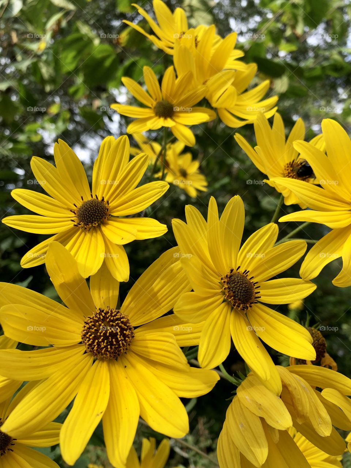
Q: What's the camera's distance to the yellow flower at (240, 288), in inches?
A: 6.1 inches
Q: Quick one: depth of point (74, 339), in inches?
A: 6.1 inches
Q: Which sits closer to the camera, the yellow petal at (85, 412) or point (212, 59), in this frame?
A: the yellow petal at (85, 412)
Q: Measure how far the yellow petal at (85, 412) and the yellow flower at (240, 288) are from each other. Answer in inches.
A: 2.5 inches
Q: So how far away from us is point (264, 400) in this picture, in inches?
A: 5.5 inches
